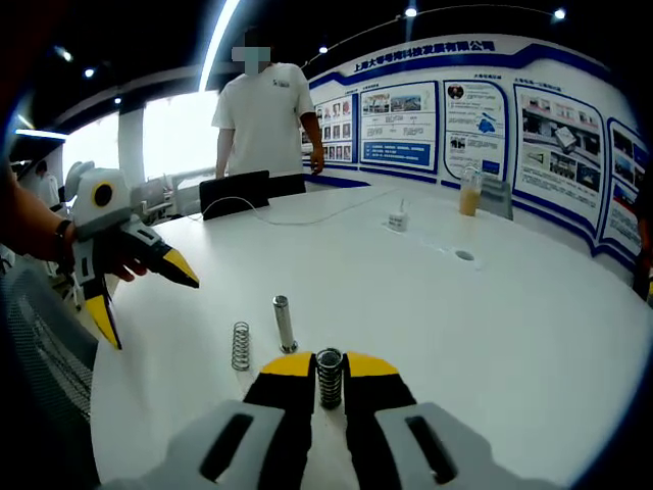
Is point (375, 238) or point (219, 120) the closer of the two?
point (375, 238)

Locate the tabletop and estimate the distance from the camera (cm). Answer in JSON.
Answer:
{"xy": [490, 336], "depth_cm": 17.9}

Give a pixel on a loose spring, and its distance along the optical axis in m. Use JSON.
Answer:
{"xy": [240, 348], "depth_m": 0.177}

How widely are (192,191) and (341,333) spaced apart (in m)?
1.919

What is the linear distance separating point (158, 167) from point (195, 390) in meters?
4.623

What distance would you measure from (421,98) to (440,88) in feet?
0.885

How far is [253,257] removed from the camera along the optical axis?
0.351m

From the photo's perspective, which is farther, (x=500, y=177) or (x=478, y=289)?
(x=500, y=177)

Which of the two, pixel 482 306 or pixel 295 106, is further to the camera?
pixel 295 106

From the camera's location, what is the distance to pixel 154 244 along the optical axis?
0.167 meters

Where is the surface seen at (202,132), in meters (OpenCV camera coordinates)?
(-2.578, -2.404, 3.281)

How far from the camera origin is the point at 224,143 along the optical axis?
85.2 centimetres

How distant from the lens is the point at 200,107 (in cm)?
303.6

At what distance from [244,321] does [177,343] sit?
3.31 inches

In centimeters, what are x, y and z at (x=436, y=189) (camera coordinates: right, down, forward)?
(115.8, -67.8, 207.9)

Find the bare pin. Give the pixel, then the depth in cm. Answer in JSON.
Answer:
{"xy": [283, 323], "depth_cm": 16.4}

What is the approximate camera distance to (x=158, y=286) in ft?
0.843

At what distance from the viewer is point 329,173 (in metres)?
3.576

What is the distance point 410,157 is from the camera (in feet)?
7.237

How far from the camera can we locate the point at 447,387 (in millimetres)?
136
